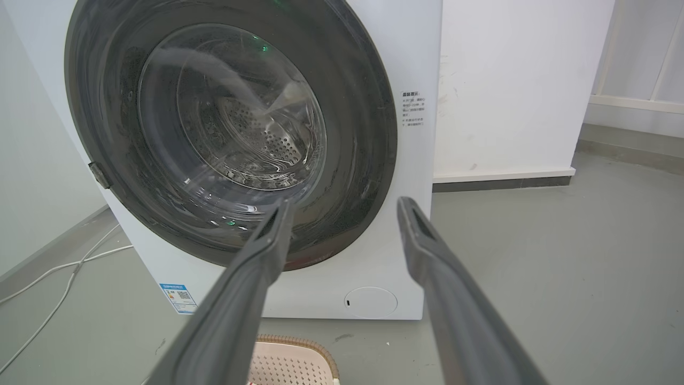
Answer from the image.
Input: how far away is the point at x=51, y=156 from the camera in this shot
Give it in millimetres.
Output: 1009 millimetres
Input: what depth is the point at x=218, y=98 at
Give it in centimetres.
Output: 43.8 centimetres
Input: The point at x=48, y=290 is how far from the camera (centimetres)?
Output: 86.3 centimetres
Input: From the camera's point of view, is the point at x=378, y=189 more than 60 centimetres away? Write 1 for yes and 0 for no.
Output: 0
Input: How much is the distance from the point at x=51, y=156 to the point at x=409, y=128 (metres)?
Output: 1.414 metres
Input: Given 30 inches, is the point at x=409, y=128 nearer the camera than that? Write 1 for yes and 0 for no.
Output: 1
